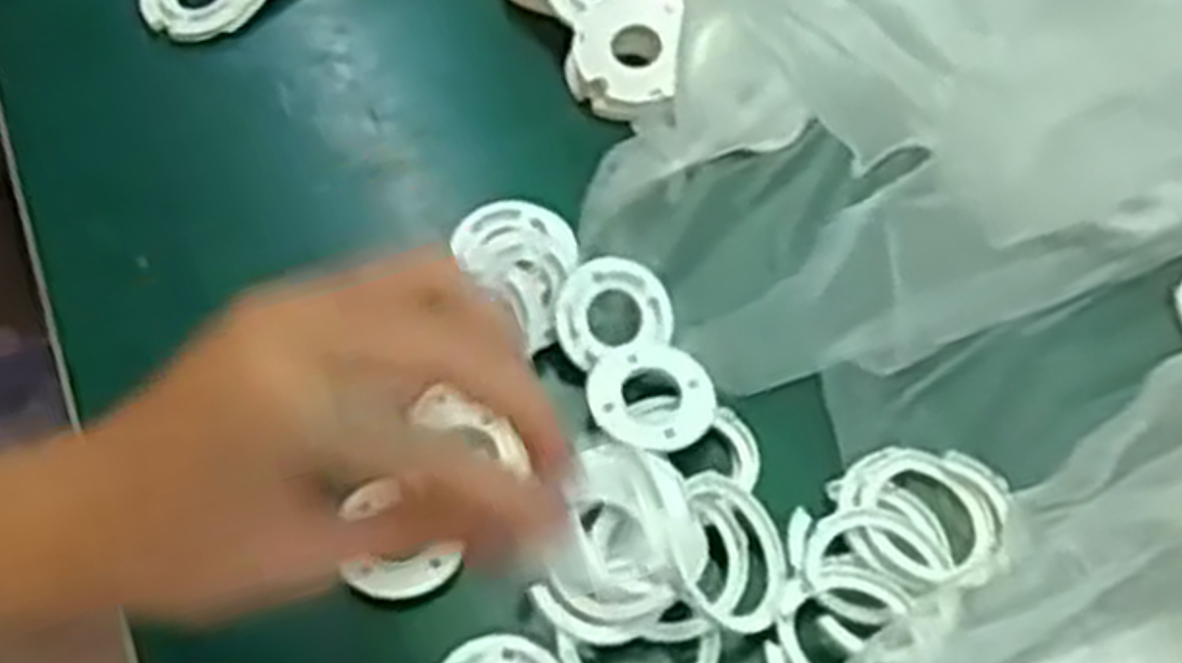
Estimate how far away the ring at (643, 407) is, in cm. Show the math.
Edges: (585, 397), (717, 398)
Physical size: about 4.7 cm
Apparent size = sqrt((717 - 585)^2 + (398 - 397)^2) = 132 px
Focal length: about 1440 px
Distance from the camera = focal length * physical size / apparent size = 1440 * 4.7 / 132 = 51.3 cm
